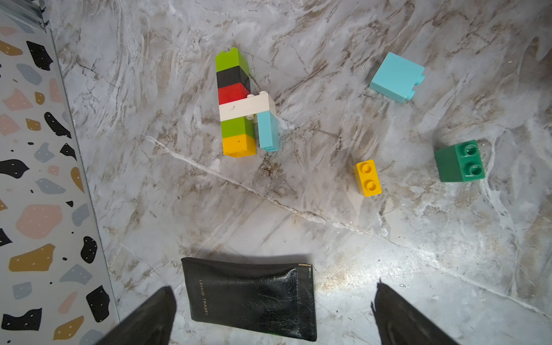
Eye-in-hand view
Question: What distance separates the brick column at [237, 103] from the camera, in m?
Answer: 0.247

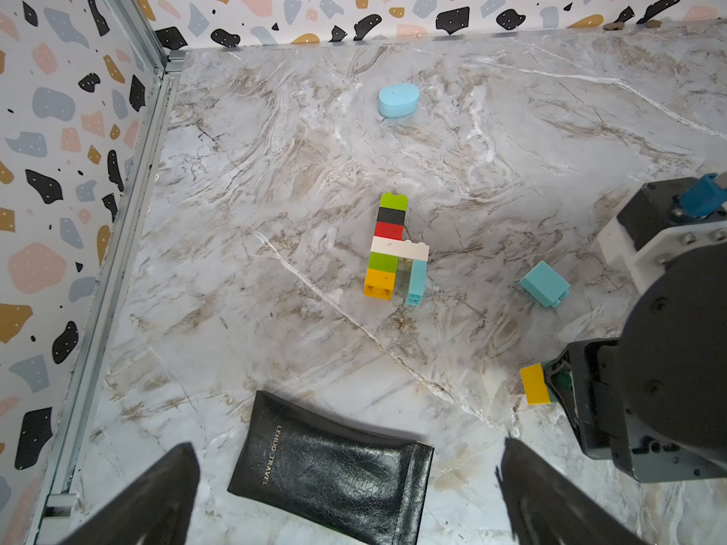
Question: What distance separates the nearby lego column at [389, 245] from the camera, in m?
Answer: 0.349

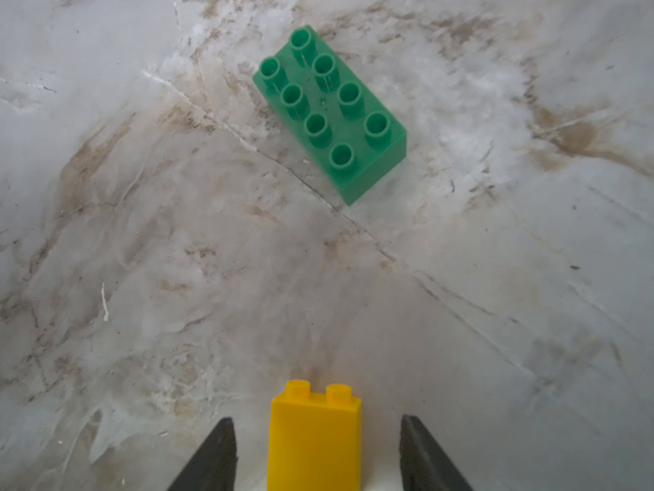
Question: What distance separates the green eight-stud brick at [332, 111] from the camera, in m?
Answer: 0.126

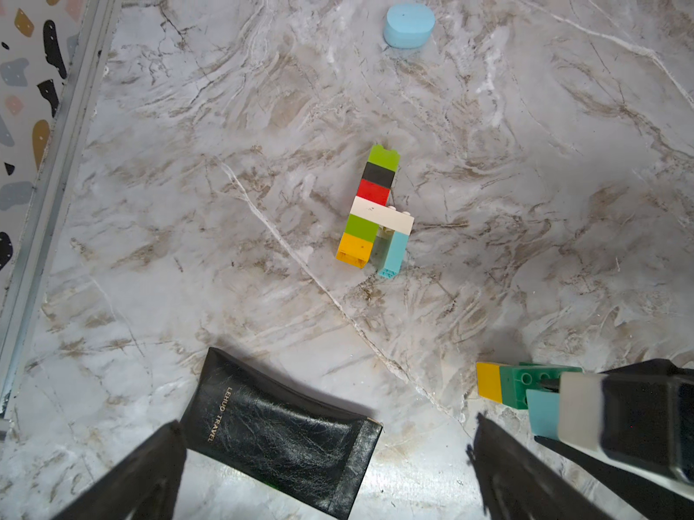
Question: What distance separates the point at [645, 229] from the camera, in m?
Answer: 0.380

